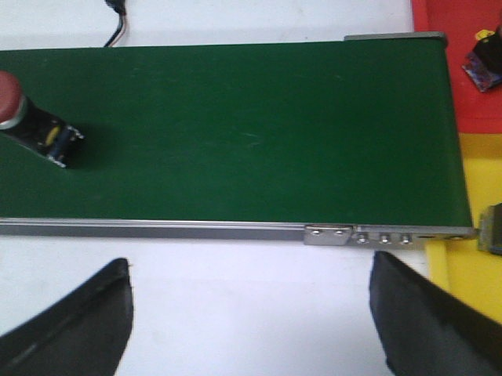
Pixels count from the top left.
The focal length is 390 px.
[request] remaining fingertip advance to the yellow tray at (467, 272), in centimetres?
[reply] 16.7 centimetres from the fingertips.
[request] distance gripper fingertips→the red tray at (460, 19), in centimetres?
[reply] 38.9 centimetres, roughly.
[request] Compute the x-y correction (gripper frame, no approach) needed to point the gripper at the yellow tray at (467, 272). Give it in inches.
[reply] It's 6.7 inches to the right and 4.2 inches down.
